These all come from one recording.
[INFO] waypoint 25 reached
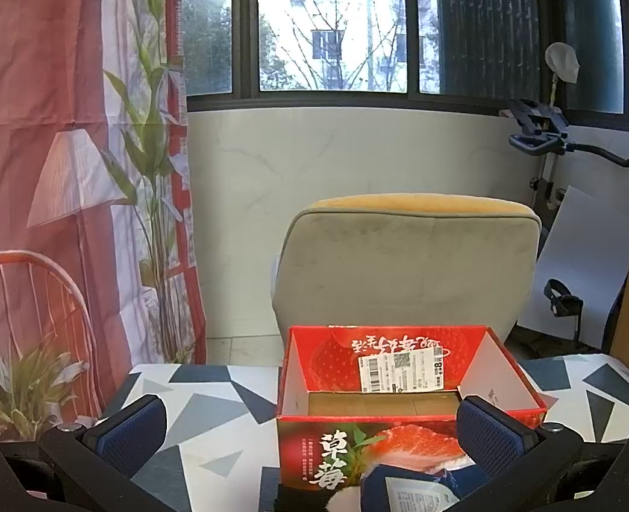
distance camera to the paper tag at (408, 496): 32.5 cm
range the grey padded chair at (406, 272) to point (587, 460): 61.3 cm
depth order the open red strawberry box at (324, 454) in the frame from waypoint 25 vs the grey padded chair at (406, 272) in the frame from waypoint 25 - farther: the grey padded chair
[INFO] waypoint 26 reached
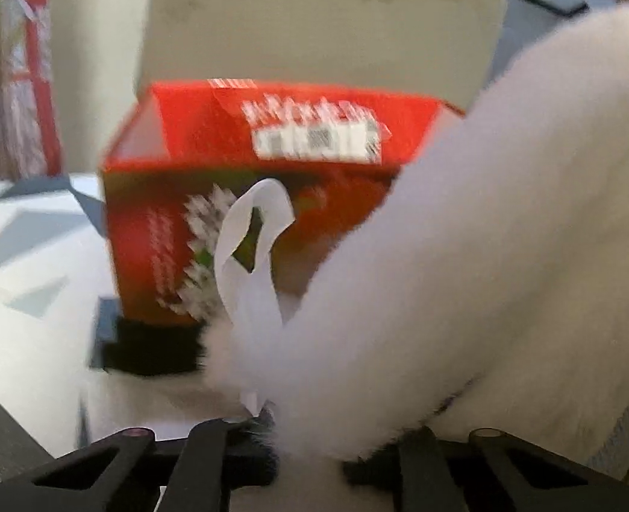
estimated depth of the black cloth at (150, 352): 24.4 cm
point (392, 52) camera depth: 48.2 cm
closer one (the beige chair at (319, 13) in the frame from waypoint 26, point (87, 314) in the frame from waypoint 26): point (87, 314) in the frame from waypoint 26
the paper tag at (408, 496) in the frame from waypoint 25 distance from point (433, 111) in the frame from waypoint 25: 176.8 cm
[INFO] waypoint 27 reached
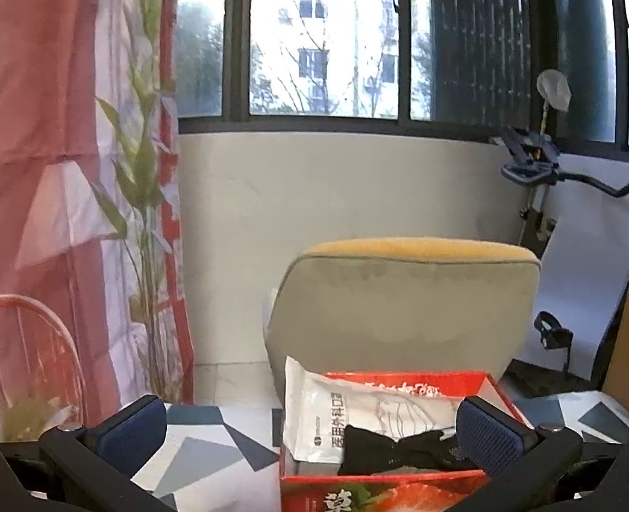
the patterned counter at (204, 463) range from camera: 60.2 cm
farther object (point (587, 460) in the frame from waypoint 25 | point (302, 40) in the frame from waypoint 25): point (302, 40) in the frame from waypoint 25
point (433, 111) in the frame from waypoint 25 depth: 183.2 cm
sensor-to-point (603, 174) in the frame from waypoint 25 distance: 147.8 cm
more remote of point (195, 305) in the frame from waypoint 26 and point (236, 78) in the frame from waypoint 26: point (236, 78) in the frame from waypoint 26
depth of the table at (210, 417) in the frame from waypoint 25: 64.0 cm
